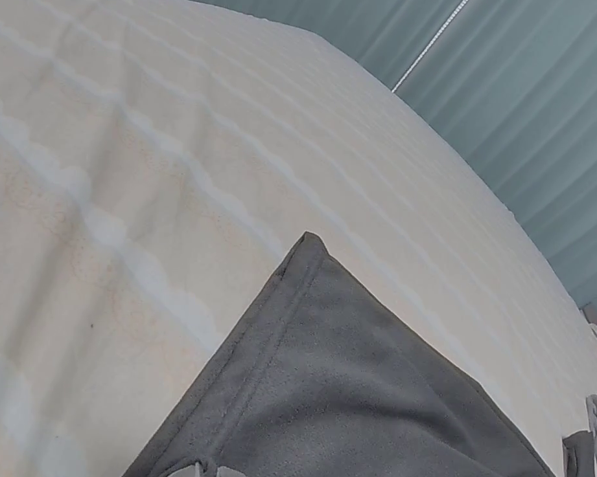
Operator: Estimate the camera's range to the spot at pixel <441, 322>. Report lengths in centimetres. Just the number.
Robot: 27.0
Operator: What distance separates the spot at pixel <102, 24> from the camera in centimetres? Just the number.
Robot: 29.0
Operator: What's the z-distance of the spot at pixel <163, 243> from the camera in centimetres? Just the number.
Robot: 15.0
